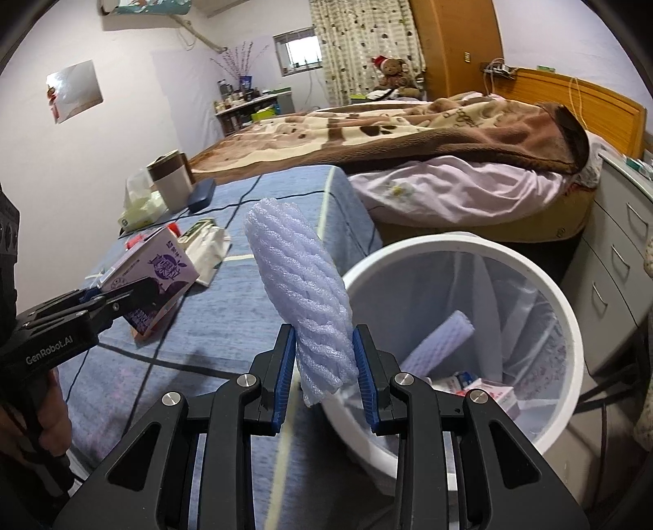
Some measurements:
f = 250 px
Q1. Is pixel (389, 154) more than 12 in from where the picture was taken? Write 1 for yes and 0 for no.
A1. 1

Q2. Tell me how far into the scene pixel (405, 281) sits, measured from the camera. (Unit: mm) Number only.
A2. 265

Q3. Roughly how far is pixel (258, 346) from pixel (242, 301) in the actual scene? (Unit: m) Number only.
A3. 0.063

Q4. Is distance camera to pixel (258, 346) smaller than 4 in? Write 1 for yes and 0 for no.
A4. 0

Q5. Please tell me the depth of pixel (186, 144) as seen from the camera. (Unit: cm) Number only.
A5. 176.1

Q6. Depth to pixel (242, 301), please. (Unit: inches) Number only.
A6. 9.9

